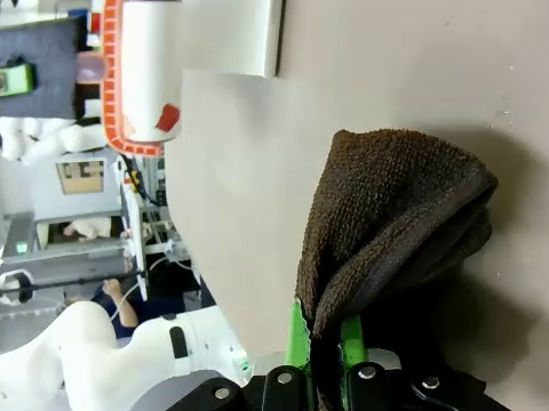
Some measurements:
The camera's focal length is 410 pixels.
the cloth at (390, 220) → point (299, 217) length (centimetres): 19.5
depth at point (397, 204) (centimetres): 11.6
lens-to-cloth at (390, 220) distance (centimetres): 11.7
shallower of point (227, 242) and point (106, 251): point (227, 242)
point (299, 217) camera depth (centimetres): 31.1
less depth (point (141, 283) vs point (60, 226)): point (141, 283)
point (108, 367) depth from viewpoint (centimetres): 58.5
